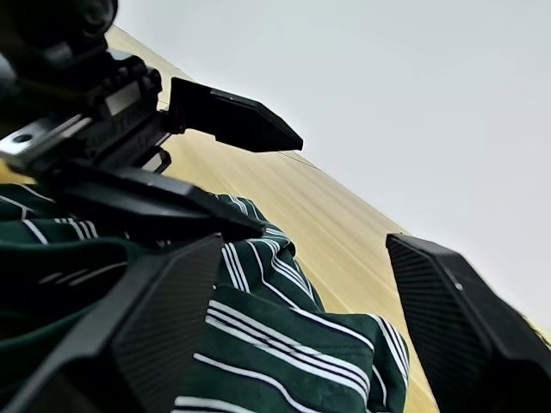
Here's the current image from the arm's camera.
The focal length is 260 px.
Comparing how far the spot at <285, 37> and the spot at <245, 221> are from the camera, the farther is the spot at <285, 37>.
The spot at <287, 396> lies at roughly 15.0 cm from the camera.
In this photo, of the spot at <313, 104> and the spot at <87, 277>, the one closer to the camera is the spot at <87, 277>.
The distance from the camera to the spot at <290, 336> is 17.0 cm.
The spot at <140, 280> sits 6.4 cm from the camera.
